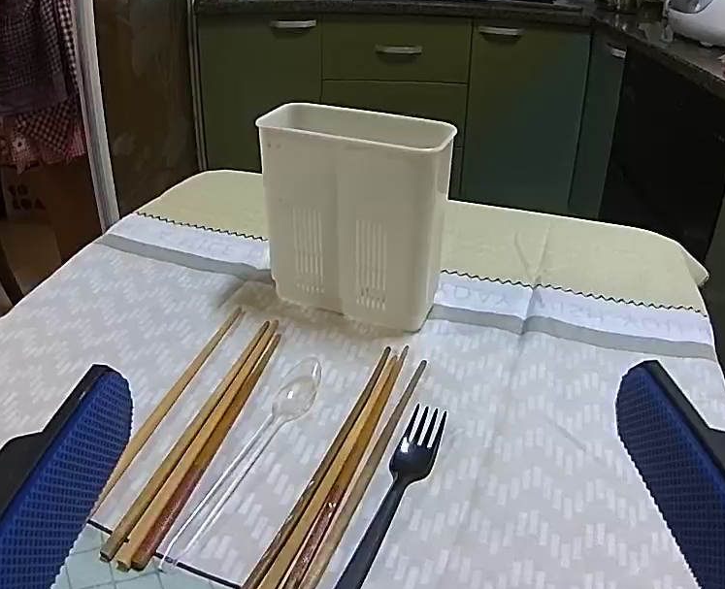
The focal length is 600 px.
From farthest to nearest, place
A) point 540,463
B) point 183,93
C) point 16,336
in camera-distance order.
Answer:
point 183,93
point 16,336
point 540,463

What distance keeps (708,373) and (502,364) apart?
0.175 m

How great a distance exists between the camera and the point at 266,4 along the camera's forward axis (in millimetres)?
1660

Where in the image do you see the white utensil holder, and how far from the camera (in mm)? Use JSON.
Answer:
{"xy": [356, 212], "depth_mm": 433}

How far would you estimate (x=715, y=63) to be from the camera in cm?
111.1

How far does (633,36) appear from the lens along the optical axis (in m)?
1.375

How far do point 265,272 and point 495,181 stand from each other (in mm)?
1582

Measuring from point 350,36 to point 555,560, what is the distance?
170.1 centimetres

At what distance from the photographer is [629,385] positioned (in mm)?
106

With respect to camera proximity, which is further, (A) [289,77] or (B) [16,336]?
(A) [289,77]

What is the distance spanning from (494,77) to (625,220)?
622 millimetres

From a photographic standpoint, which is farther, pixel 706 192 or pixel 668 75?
pixel 668 75

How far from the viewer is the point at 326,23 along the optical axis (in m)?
1.691

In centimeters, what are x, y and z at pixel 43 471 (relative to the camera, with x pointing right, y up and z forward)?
(-4.9, -2.9, 8.1)

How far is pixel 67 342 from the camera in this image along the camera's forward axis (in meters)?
0.453

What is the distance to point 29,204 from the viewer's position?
204.8cm

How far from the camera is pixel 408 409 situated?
40.9 centimetres

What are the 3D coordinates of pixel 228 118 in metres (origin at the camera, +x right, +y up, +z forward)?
(-0.447, 0.574, 1.887)
